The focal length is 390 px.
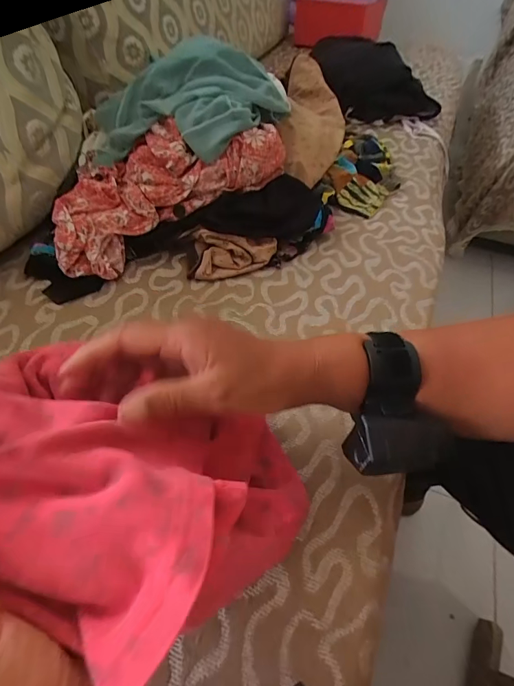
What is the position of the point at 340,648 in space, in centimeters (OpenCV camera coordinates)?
(5.7, 21.0, 26.5)

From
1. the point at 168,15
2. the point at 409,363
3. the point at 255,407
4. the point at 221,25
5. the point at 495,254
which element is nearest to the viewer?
the point at 255,407

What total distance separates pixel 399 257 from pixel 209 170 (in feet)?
0.920

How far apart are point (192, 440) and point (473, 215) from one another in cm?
106.1

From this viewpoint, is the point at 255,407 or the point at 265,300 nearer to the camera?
the point at 255,407

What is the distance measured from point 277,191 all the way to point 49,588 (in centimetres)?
47.9

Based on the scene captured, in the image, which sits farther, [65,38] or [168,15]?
[168,15]

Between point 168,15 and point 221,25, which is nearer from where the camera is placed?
point 168,15

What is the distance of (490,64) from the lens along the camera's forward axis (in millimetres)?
1210

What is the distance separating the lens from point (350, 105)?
73.9cm

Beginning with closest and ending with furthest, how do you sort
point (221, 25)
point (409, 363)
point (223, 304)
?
point (409, 363) → point (223, 304) → point (221, 25)

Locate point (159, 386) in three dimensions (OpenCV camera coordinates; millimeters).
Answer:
(-59, 27, 236)

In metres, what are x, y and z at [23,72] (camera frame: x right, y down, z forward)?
(-0.295, -0.341, 0.487)

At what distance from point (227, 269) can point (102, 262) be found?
0.150 m

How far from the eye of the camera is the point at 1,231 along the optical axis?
0.458m

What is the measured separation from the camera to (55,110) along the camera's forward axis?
20.79 inches

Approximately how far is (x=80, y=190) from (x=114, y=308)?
0.171 m

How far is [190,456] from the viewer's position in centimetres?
24.2

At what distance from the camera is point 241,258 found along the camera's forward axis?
488 mm

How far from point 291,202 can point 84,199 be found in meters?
0.262

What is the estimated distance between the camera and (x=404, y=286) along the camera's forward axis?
0.502 metres

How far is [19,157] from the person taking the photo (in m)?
0.476

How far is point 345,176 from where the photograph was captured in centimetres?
62.1
